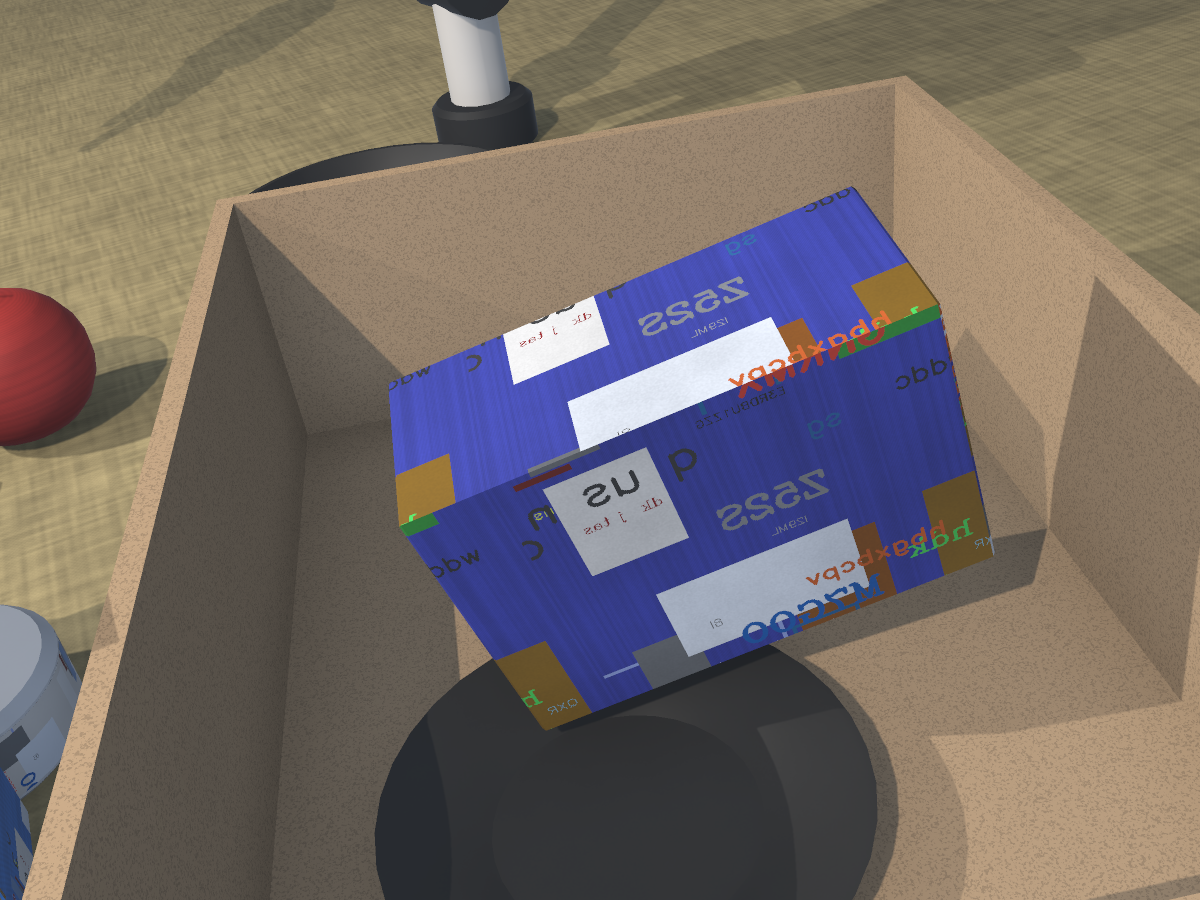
(1) From where this photo was taken, how far away is the surface at column 26, row 620?
Solution: 42.9 cm
(2) camera to the box at column 693, row 461 longer than camera to the surface at column 1052, row 409?
Solution: No
(3) Find the depth of the surface at column 963, row 365.
Solution: 50.2 cm
(4) Which is the more faraway one, the surface at column 486, row 597 or the surface at column 838, row 655?
Solution: The surface at column 838, row 655
(5) depth of the surface at column 132, row 122
Solution: 101.1 cm
(6) Along the viewing direction, how far away is the surface at column 996, row 509?
Solution: 46.0 cm
